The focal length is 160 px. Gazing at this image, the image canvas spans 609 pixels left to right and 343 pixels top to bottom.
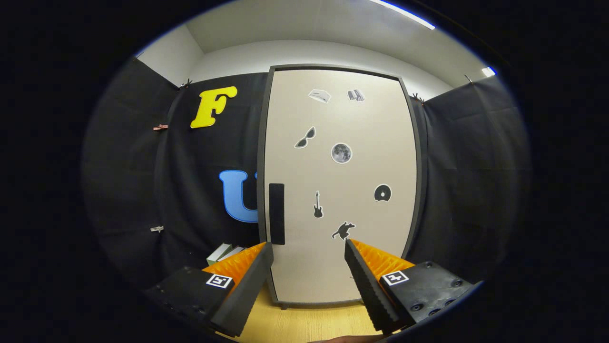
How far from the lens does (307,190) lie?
0.300 m

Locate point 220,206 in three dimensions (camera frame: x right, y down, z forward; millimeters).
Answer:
(-450, 165, 694)

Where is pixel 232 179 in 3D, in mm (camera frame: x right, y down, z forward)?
(-376, 12, 711)

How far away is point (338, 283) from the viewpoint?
0.303 metres

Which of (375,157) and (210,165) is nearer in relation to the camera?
(375,157)

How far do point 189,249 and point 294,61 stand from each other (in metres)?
1.603

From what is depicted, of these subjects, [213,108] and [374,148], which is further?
[213,108]

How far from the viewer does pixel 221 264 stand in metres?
0.093

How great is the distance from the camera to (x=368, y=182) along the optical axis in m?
0.296

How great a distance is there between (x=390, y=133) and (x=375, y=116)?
2.01 inches

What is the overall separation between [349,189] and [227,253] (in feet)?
1.663

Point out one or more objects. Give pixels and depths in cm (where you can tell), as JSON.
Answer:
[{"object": "dark handle", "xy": [276, 213], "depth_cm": 29.8}, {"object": "wooden desk", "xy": [304, 321]}, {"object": "closed cabinet door", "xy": [340, 185], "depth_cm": 29.8}]

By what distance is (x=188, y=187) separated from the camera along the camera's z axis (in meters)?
0.657

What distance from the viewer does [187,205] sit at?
0.652 metres

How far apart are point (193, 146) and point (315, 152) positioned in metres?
0.773

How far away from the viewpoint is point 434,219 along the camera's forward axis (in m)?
0.583

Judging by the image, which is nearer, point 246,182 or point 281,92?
point 281,92

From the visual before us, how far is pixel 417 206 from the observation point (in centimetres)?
28.6
